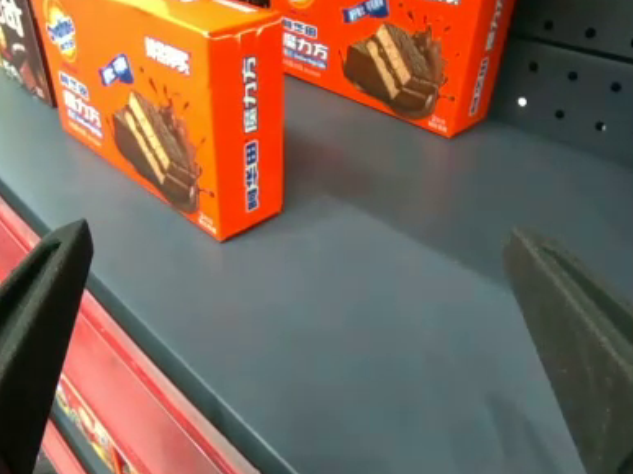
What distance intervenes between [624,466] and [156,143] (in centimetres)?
22.7

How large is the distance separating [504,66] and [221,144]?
23.1cm

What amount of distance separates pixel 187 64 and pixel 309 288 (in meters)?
0.11

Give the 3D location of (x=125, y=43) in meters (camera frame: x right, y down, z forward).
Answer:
(-0.087, -0.088, 0.241)

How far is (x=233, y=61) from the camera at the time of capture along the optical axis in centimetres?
20.9

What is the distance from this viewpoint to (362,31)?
37.1cm

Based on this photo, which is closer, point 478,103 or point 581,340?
point 581,340

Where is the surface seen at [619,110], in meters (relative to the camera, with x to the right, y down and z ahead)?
(0.179, -0.075, 0.344)

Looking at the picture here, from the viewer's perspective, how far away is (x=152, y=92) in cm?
24.0

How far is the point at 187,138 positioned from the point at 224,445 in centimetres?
13.1

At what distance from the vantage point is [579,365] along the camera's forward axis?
0.10 meters

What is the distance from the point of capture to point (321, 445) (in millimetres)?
182

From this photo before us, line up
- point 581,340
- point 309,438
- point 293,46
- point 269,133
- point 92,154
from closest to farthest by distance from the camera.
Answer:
point 581,340, point 309,438, point 269,133, point 92,154, point 293,46

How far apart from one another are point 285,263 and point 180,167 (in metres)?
0.07

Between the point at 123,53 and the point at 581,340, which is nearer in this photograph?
the point at 581,340

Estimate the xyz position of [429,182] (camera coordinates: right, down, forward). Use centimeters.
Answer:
(6.4, -3.1, 31.9)

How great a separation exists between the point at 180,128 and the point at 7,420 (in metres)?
0.18

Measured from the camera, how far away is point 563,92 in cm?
35.8

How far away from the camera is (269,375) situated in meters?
0.20

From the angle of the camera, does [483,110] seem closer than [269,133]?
No

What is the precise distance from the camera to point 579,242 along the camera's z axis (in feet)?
0.95

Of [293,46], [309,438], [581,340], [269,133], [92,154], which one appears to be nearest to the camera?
[581,340]

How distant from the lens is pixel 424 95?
36.0 centimetres
